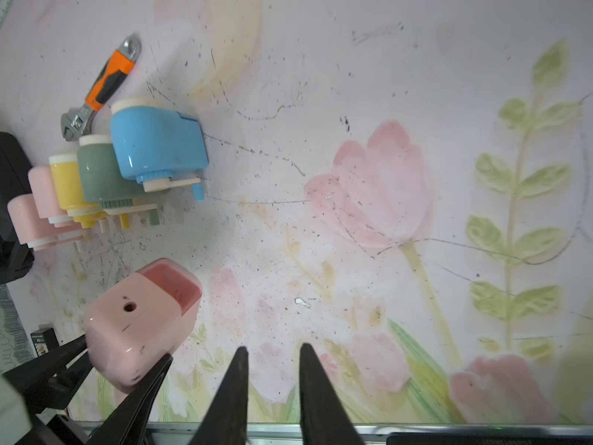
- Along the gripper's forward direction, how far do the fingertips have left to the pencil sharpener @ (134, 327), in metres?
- Around 0.066 metres to go.
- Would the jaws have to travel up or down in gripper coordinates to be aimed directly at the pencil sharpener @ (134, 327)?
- Go down.
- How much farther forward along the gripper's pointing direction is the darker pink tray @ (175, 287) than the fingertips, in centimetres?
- I'd say 10.6 centimetres.
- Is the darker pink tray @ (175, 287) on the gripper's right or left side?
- It's left for the darker pink tray @ (175, 287).
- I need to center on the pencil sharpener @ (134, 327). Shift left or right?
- Easy: left.
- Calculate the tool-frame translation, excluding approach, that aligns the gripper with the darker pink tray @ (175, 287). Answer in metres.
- Move 0.084 metres left and 0.059 metres down.
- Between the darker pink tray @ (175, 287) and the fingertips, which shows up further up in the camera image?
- The darker pink tray @ (175, 287) is further up in the camera image.
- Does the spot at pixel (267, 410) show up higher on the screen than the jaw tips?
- No.
